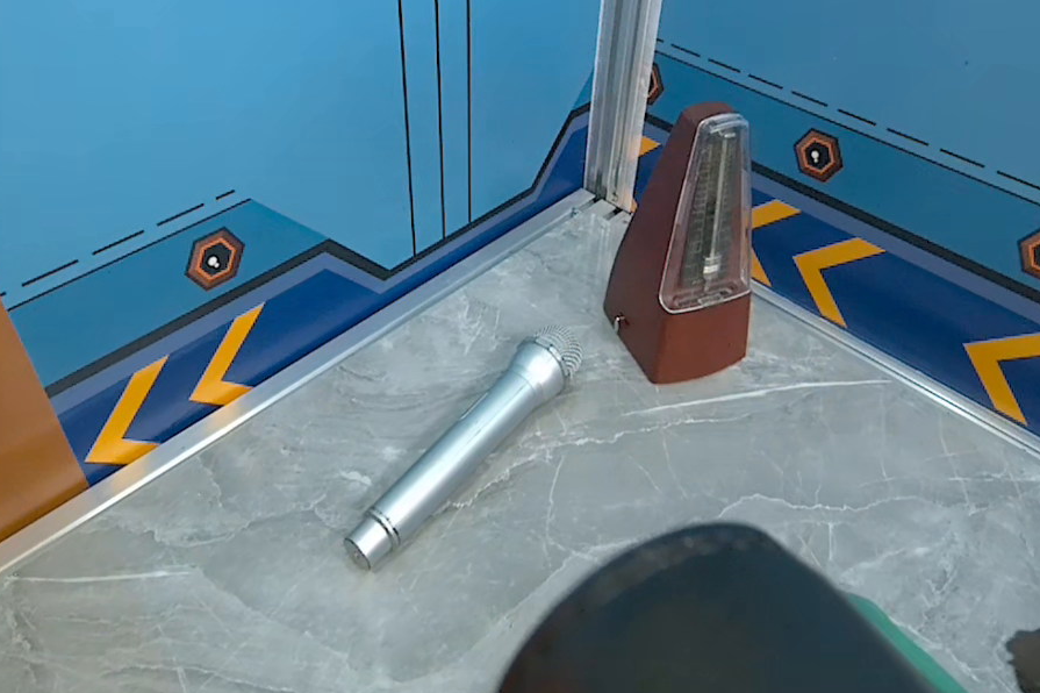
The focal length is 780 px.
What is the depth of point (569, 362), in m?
0.622
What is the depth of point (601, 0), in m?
0.779
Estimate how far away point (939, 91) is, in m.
0.626
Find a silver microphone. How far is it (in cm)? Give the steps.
Pixel: (550, 356)
Edge pixels: (351, 557), (574, 334)
Apparent span = sqrt((574 - 351)^2 + (557 - 334)^2) = 315 px
Physical span: about 23.7 cm
Distance from the camera = focal length * physical span / apparent span = 780 * 23.7 / 315 = 58.7 cm
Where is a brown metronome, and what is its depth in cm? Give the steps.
Pixel: (681, 298)
Edge pixels: (675, 380), (684, 111)
Apparent span = sqrt((684 - 675)^2 + (380 - 111)^2) = 269 px
Physical span: about 20.4 cm
Distance from the camera = focal length * physical span / apparent span = 780 * 20.4 / 269 = 59.2 cm
